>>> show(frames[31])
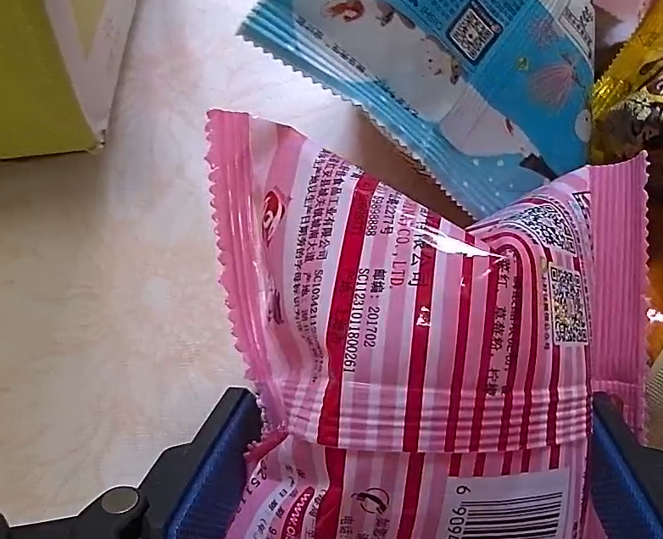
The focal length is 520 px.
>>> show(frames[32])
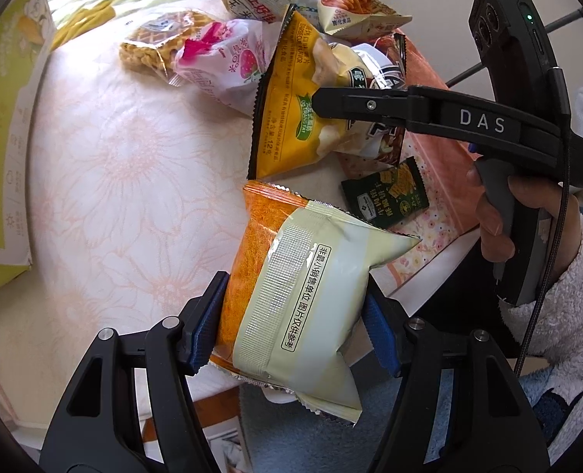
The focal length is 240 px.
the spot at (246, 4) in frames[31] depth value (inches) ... 7.3
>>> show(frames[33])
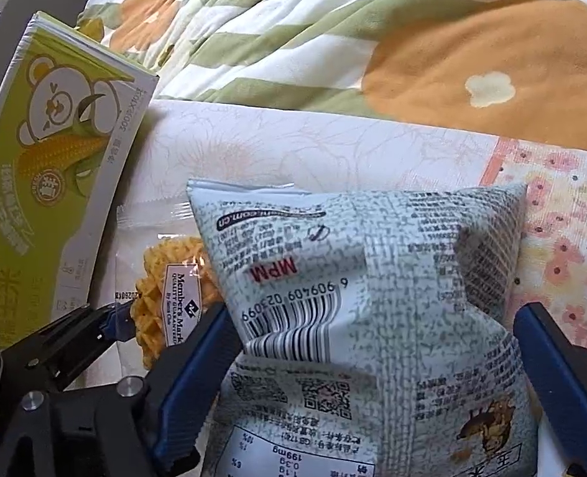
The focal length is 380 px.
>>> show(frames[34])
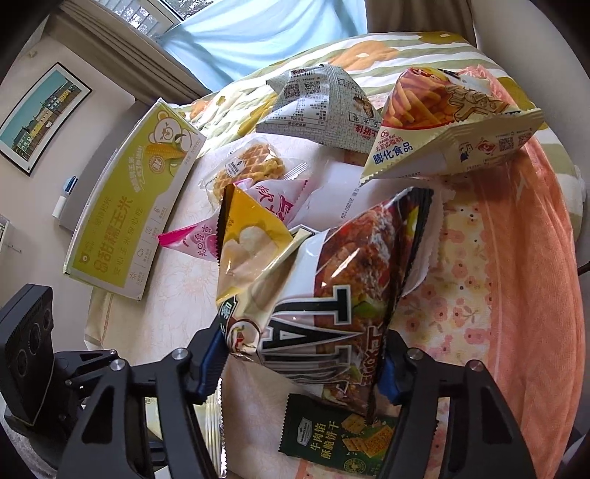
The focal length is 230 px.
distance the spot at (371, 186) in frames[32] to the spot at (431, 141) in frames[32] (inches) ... 4.4
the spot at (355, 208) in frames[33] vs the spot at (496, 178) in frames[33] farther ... spot at (496, 178) in frames[33]
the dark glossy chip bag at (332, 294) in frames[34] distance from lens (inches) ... 3.1
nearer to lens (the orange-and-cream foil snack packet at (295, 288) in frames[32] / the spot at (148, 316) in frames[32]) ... orange-and-cream foil snack packet at (295, 288) in frames[32]
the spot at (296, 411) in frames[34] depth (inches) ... 4.7
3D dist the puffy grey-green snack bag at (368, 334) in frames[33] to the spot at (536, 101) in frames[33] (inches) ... 12.1
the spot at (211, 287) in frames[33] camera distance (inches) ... 6.6
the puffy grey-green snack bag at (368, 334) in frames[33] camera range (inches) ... 3.2
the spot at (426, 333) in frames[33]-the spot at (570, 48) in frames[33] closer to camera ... spot at (426, 333) in frames[33]
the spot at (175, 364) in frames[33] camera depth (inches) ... 3.4
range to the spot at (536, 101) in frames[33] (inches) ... 10.7
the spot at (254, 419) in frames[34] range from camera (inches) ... 5.3
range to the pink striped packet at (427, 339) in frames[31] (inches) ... 3.3
